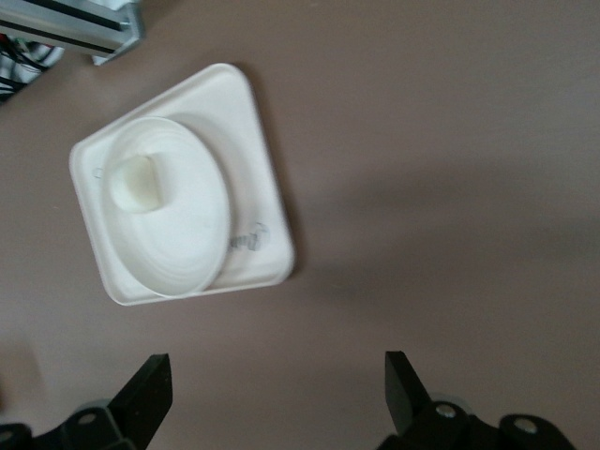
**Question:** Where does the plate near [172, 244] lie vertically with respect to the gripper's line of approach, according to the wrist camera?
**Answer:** up 0.8 cm

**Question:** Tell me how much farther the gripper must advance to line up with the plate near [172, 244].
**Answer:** 27.0 cm

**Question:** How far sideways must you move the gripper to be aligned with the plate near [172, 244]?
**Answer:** left 14.1 cm

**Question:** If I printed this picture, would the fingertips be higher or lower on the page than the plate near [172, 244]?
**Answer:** lower

